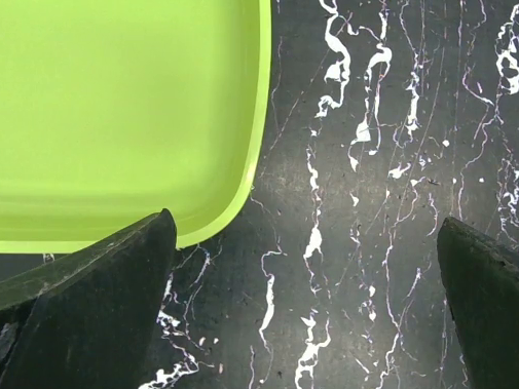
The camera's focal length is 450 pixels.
Is the green basin at (68, 72) at a distance of less than 0.2 metres from the tips of the gripper fingers? no
